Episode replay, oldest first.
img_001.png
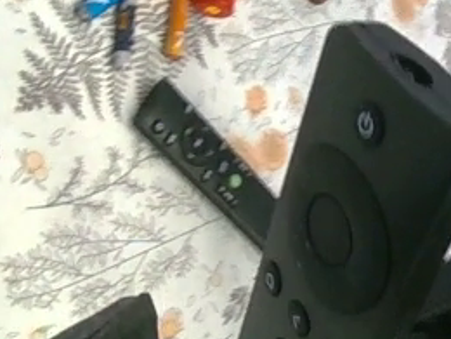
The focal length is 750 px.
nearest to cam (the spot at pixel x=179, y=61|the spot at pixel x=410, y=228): the spot at pixel x=410, y=228
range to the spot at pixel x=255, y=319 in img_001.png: 17.2 cm
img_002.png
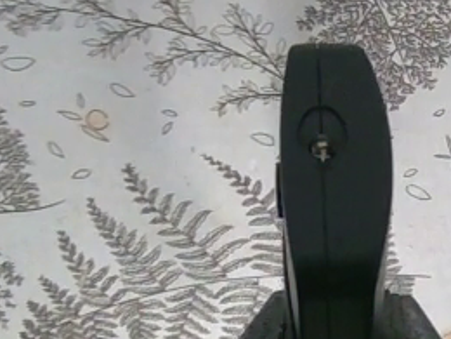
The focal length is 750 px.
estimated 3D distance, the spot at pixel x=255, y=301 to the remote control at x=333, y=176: 21.0 cm
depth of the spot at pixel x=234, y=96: 26.9 cm
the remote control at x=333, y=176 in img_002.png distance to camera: 8.7 cm
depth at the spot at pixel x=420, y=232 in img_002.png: 27.3 cm
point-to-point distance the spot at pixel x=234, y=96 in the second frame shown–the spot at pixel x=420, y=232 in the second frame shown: 8.5 cm
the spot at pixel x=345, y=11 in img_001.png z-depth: 63.6 cm
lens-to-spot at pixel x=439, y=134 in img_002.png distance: 26.2 cm
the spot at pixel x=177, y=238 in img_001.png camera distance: 49.0 cm
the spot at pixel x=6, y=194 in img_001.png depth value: 41.2 cm
